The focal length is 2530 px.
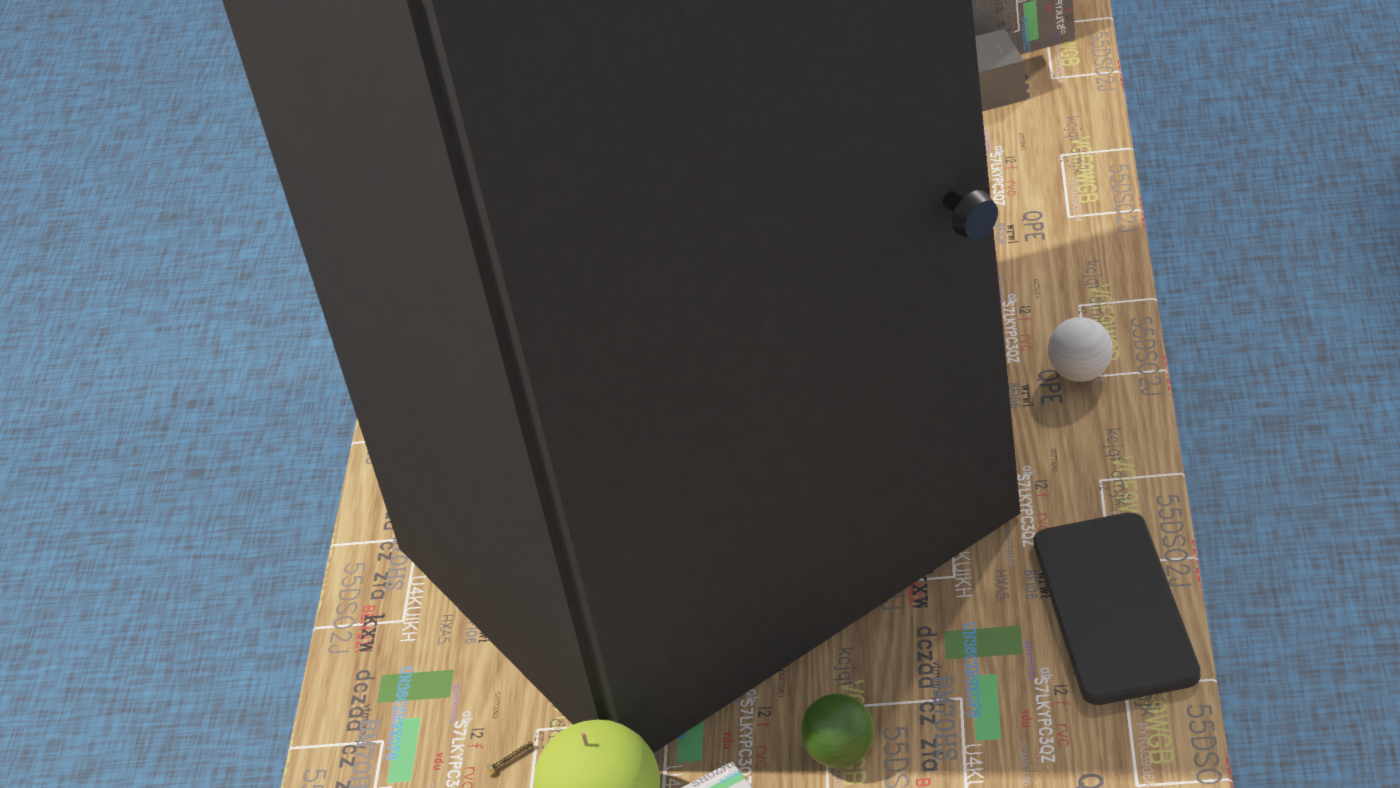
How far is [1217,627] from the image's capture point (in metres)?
2.539

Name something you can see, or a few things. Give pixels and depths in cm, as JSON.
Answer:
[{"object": "ball", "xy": [837, 730], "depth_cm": 144.7}]

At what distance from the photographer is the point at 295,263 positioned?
127.48 inches

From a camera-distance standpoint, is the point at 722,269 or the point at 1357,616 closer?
the point at 722,269

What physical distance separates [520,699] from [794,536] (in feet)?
0.682

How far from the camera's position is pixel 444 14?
1155mm

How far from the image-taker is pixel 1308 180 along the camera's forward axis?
10.014ft

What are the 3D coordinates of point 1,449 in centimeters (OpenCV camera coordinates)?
(-83.9, 6.7, 304.5)

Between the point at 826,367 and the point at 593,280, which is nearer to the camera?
the point at 593,280

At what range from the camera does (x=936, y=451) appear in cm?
152.3

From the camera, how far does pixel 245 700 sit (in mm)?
2668

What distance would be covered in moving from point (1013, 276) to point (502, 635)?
470 millimetres

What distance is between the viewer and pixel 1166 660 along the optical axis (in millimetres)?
1488

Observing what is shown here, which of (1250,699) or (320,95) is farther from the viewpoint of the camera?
(1250,699)

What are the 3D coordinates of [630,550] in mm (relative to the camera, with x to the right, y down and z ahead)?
(-38, 87, 1403)

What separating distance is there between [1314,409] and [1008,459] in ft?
4.186

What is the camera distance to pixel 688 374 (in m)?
1.364

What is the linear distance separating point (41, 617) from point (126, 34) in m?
1.208
